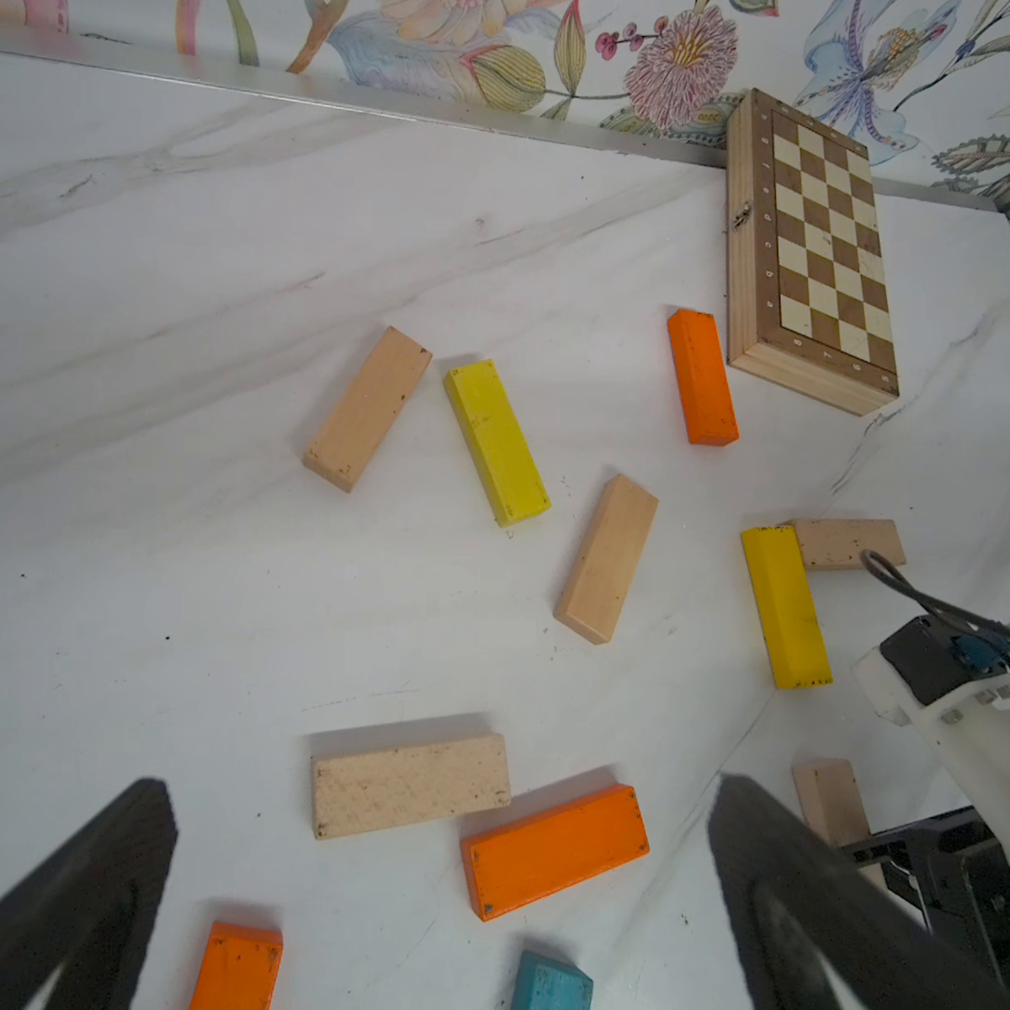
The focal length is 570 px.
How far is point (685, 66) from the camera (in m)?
0.445
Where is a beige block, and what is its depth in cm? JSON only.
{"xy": [411, 783], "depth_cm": 25.1}
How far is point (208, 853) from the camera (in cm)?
23.4
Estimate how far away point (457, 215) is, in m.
0.375
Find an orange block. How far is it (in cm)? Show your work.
Pixel: (553, 848)
Opposite edges: (468, 883), (642, 820)
Size in the image = sqrt((642 - 468)^2 + (883 - 820)^2) = 185 px
Physical size: about 8.9 cm
Depth = focal length * physical size / size in the image = 570 * 8.9 / 185 = 27.4 cm
